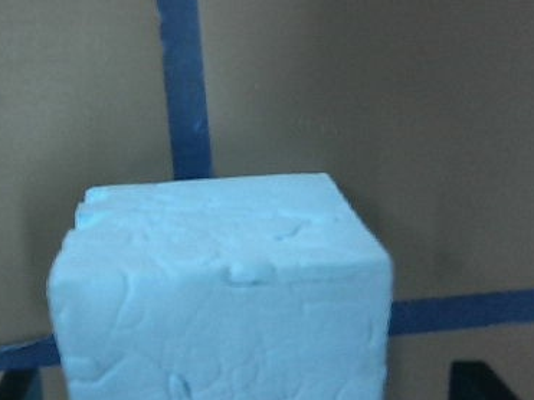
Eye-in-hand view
In the left-right direction, the block at <219, 307> is displaced from the claw by 7 mm left.
To bring the jaws onto the block at <219, 307> vertically in the wrist view, the gripper should travel 34 mm up.
